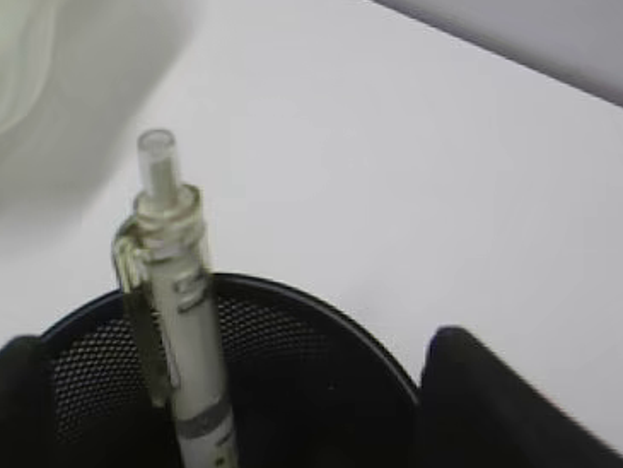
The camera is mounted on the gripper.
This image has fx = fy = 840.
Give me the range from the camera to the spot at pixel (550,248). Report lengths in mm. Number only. 257
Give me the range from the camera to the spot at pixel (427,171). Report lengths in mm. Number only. 266
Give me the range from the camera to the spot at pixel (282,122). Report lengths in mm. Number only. 272
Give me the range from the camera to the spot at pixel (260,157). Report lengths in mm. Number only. 266
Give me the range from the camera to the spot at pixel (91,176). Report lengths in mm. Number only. 259
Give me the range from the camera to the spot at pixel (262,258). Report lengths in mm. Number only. 252
